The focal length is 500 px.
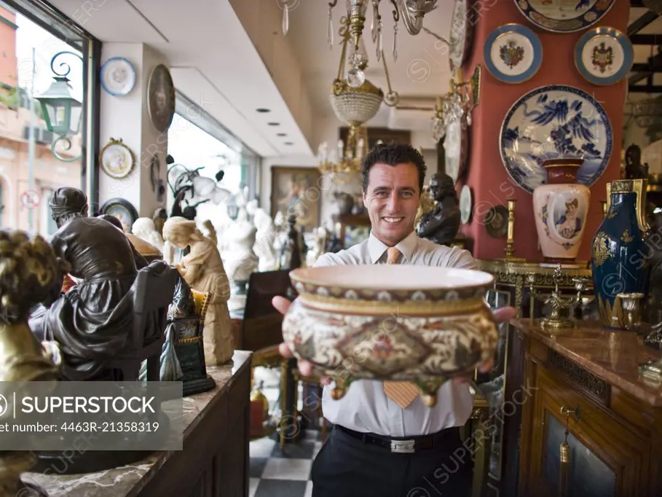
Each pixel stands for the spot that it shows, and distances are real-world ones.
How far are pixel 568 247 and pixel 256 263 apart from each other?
9.38 feet

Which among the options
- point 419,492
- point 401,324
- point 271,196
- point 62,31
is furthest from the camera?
point 271,196

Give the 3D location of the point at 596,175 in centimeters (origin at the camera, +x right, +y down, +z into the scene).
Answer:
(170, -47, 318)

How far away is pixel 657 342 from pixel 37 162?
3.36 metres

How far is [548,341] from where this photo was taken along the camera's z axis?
2.11 metres

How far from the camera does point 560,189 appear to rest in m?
2.79

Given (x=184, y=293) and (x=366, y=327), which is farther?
(x=184, y=293)

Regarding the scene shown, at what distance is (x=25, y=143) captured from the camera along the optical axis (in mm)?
2941

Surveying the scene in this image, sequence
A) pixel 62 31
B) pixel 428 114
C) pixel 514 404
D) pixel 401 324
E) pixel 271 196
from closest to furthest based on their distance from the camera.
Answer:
pixel 401 324 → pixel 514 404 → pixel 62 31 → pixel 428 114 → pixel 271 196

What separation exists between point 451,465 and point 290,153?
31.6 feet

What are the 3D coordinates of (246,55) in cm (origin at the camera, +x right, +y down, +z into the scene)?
(-69, -157, 411)

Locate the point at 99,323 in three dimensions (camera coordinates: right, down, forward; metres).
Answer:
(-0.53, 0.17, 1.15)

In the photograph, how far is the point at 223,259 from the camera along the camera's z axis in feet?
16.8

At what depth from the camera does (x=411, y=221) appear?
1498 mm

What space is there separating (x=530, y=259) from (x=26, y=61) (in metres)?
3.26

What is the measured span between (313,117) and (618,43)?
23.5 ft

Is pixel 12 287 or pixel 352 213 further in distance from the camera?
pixel 352 213

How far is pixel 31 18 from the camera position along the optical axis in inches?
122

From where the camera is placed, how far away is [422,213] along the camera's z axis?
13.2ft

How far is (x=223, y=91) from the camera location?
5391 mm

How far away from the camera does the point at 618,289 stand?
7.46ft

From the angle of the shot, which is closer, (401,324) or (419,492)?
(401,324)

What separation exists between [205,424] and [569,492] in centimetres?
147
